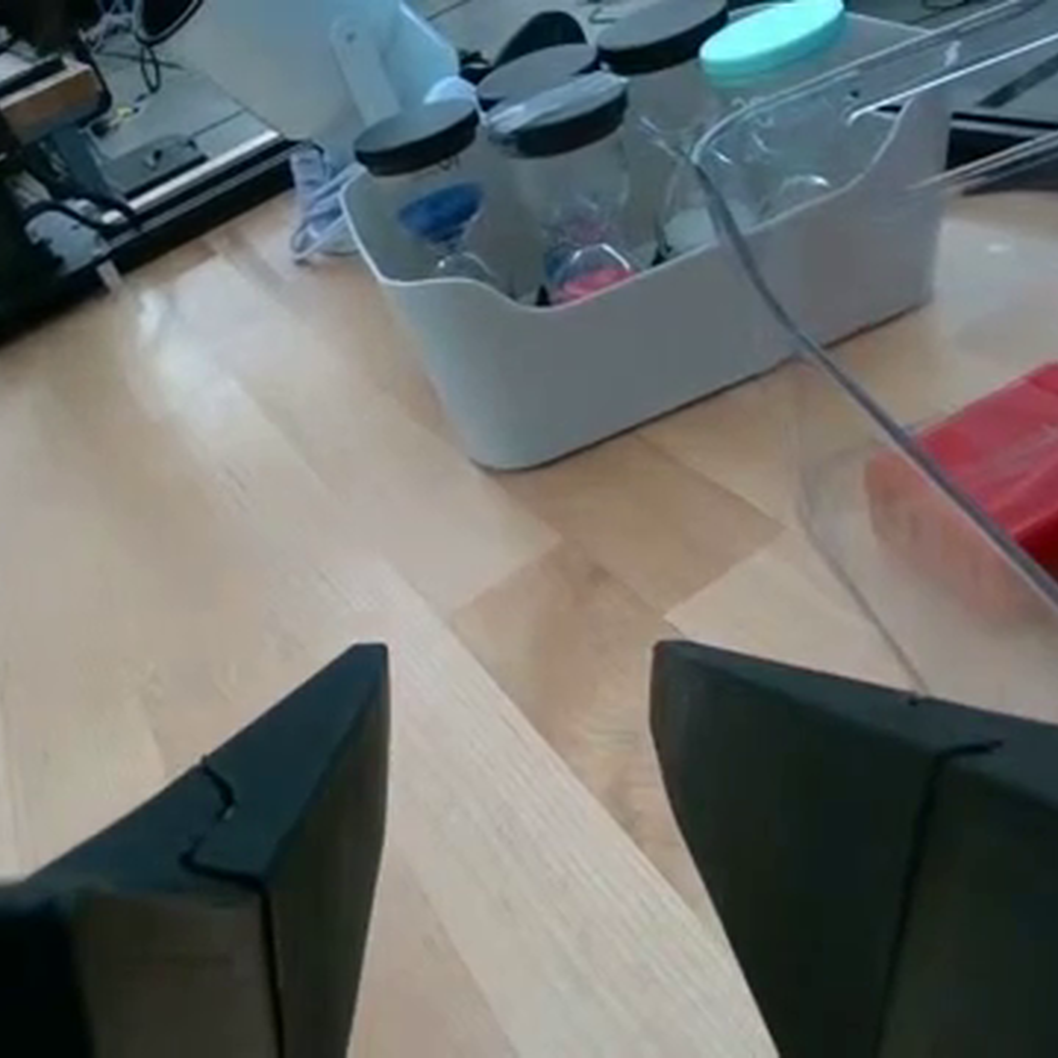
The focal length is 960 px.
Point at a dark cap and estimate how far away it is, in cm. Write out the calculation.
Location: (424, 136)
Edge pixels: (356, 159), (476, 119)
Size in pixels = √((476 − 356)² + (159 − 119)²) = 126 px
Real size ≈ 4.4 cm
Depth = focal length × real size ÷ size in pixels = 960 × 4.4 ÷ 126 = 33.5 cm
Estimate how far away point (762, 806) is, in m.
0.080
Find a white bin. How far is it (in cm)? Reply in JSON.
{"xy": [568, 371], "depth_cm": 31.3}
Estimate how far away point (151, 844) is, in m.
0.061
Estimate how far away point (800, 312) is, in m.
0.322
